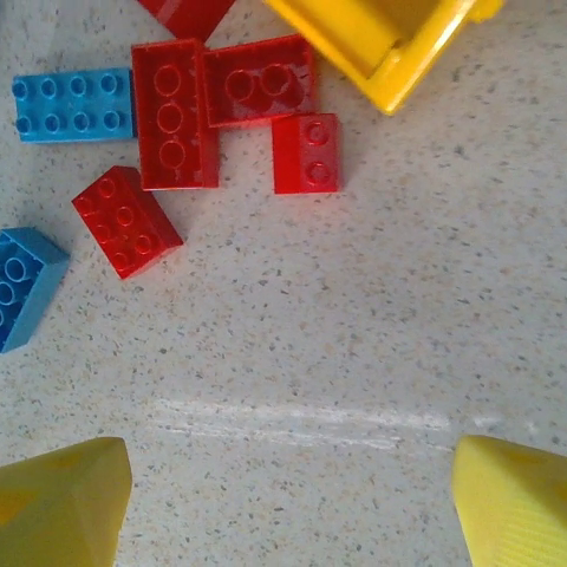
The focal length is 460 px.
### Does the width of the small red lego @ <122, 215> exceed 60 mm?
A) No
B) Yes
A

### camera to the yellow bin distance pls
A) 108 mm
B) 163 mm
B

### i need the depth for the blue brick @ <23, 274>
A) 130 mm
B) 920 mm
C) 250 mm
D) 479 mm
C

